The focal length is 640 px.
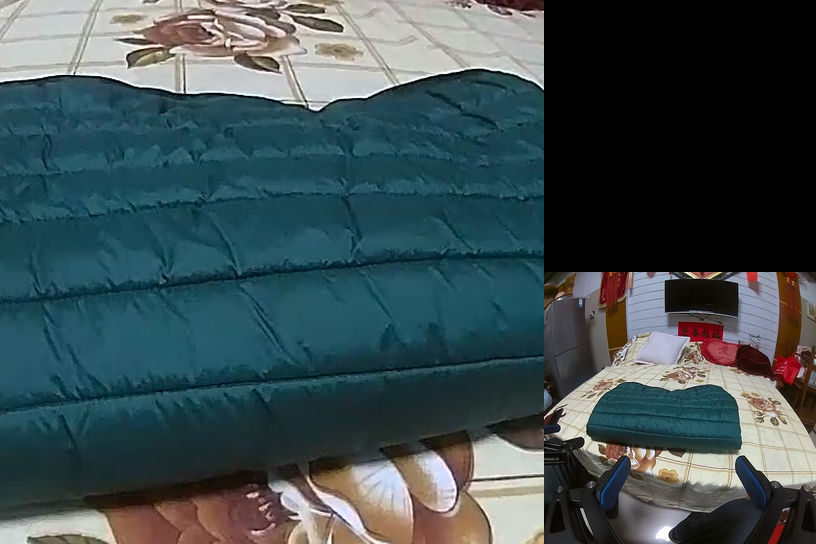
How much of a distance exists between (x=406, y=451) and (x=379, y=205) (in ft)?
0.397

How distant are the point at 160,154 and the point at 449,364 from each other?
0.176 m

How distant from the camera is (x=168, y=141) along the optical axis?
1.111 feet

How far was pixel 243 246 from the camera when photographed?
10.84 inches

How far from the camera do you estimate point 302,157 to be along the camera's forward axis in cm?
33.5

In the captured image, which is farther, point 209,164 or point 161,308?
point 209,164

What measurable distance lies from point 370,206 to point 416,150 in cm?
8.0

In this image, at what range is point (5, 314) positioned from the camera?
0.809ft

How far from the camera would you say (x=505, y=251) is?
29.5cm

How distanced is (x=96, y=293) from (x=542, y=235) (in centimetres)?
21.8

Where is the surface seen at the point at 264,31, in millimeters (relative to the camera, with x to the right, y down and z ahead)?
(0, -290, 740)

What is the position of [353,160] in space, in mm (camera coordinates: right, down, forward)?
(44, -60, 336)

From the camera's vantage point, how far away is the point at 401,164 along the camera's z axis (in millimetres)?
339

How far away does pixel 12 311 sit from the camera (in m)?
0.248

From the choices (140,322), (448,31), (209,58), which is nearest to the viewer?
(140,322)

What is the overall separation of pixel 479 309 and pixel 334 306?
6.7 cm

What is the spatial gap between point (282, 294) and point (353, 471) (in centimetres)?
9.9

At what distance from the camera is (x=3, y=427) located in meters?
0.228

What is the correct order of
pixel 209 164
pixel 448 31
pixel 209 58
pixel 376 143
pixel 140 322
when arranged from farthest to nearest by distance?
pixel 448 31 → pixel 209 58 → pixel 376 143 → pixel 209 164 → pixel 140 322

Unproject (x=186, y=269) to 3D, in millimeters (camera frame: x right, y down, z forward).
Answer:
(-36, -1, 266)

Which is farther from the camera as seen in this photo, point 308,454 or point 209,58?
point 209,58

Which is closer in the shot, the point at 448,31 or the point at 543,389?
the point at 543,389

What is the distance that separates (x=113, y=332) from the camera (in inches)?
9.71
